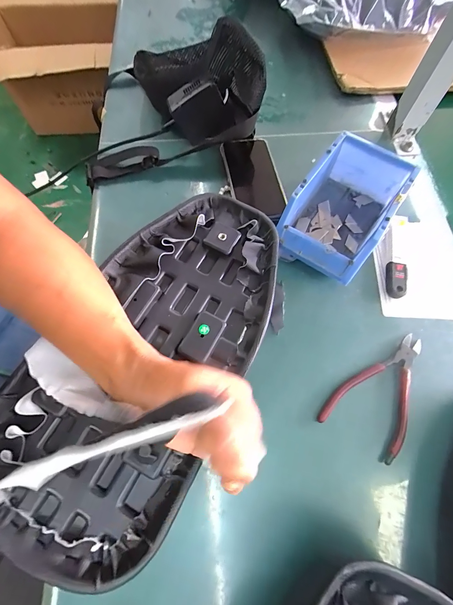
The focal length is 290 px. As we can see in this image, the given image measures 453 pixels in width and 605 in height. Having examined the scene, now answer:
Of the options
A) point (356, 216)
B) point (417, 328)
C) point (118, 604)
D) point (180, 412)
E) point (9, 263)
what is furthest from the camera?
point (356, 216)

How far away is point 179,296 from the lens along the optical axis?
31.2cm

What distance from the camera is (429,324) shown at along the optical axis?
1.256 ft

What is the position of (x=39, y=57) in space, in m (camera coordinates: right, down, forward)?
(-0.827, -1.086, 1.281)

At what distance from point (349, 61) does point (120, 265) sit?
32.91 inches

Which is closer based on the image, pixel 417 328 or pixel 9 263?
pixel 9 263

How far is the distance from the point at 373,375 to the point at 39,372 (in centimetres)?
35.4

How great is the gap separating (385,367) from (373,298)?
3.78 inches

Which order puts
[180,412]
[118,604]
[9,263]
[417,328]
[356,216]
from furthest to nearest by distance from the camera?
[356,216] > [417,328] > [118,604] > [9,263] > [180,412]

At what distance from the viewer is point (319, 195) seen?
1.537 ft

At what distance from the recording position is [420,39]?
61.8cm

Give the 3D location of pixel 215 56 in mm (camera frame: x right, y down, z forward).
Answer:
(-17, -385, 453)

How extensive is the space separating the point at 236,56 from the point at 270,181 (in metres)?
0.217

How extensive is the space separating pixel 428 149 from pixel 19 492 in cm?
98.7

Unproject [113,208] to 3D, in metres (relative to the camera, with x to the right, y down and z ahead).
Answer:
(-0.189, -0.158, 0.486)

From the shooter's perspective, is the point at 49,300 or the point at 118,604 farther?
the point at 118,604

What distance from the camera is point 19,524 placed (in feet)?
0.752

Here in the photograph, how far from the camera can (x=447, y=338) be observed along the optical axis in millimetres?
370

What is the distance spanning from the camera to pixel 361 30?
0.555 metres

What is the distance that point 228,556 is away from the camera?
311 millimetres

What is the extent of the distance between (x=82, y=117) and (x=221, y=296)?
169.5 cm

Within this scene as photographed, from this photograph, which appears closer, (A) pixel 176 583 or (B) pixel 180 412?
(B) pixel 180 412

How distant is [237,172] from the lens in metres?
0.541
